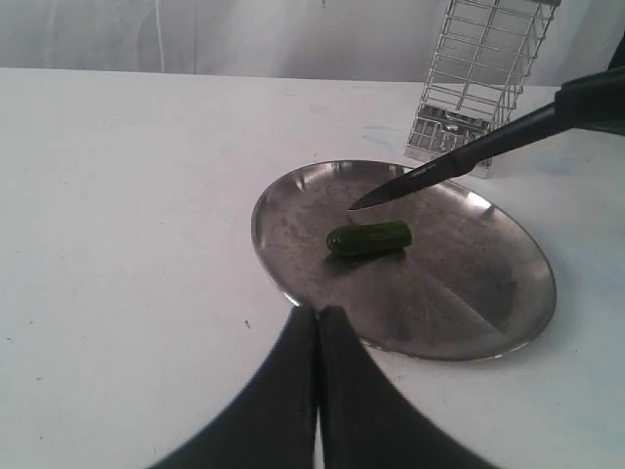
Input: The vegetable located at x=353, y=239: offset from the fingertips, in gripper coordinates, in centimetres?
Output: 3.3 to the right; 8.7 down; 26.0 forward
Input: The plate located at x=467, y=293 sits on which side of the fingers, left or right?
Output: right
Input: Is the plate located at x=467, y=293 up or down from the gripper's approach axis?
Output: down
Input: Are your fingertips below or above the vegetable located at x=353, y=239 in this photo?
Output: below
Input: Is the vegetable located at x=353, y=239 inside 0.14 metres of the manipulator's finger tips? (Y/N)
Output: N
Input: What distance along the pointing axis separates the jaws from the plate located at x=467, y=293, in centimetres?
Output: 24.0
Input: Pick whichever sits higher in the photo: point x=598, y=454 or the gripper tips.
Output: the gripper tips
